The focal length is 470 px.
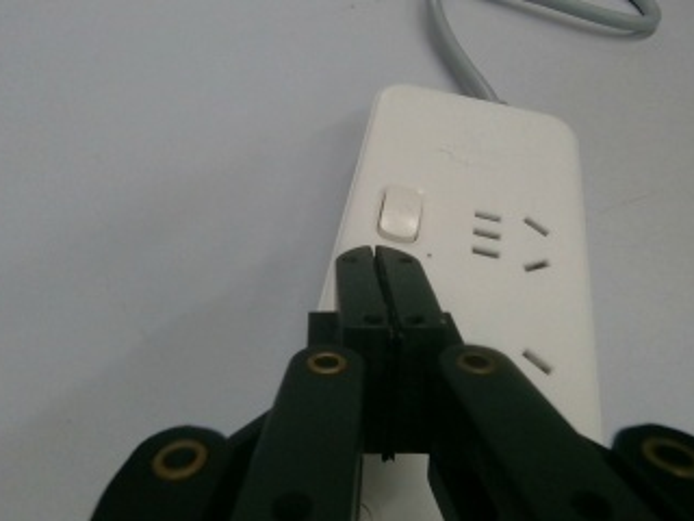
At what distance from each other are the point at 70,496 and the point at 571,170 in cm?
17.2

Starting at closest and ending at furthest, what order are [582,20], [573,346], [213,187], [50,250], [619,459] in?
[619,459] < [573,346] < [50,250] < [213,187] < [582,20]

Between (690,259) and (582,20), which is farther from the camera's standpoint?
(582,20)

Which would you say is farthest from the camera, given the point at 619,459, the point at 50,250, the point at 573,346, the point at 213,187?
the point at 213,187

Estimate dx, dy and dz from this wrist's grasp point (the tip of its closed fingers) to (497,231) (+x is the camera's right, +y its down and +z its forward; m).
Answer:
(0.039, -0.016, 0.024)

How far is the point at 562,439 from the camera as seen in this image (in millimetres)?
58

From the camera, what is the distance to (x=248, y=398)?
0.436 feet

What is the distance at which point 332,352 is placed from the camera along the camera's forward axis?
0.076m

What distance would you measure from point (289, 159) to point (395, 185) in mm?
57

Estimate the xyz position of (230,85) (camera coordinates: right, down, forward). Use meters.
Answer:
(-0.050, -0.076, 0.201)

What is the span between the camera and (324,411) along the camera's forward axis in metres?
0.062

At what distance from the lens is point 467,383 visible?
0.225 feet

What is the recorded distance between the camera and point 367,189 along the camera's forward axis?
0.141 m

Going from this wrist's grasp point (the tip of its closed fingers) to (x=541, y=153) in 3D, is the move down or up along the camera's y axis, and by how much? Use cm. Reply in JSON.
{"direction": "up", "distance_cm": 4.3}

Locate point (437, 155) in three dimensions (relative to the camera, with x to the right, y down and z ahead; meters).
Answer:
(0.028, -0.034, 0.151)

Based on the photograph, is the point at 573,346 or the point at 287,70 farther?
the point at 287,70

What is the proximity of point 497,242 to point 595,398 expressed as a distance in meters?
0.046

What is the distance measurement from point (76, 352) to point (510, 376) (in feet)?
0.400

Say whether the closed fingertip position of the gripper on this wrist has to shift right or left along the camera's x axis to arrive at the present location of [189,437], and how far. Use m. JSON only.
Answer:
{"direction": "left", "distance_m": 0.025}

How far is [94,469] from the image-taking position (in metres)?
0.119

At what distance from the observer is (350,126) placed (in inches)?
7.69

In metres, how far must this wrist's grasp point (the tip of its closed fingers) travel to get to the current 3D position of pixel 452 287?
0.026

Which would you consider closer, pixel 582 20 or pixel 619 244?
pixel 619 244

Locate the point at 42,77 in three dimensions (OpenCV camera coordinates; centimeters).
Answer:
(-13.0, -7.8, 19.3)

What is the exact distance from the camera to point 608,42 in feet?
0.808

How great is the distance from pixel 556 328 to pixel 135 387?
115mm

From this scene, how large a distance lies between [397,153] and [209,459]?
4.52 inches
